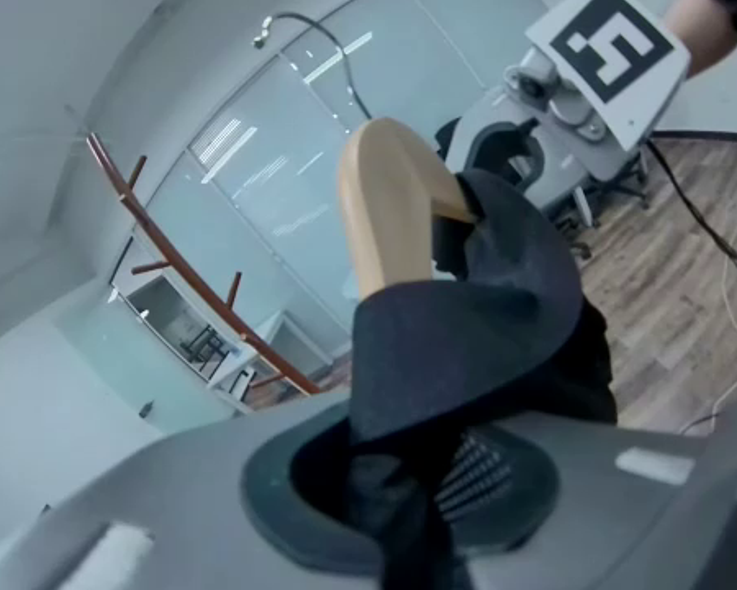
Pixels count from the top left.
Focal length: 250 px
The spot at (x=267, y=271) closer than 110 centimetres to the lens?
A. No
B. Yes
A

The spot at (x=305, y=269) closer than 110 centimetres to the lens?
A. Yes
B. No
B

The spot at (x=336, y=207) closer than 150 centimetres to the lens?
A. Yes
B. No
B

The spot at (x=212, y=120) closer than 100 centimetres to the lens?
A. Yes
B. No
B

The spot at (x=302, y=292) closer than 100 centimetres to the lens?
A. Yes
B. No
B

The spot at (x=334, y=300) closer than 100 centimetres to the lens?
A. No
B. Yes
A

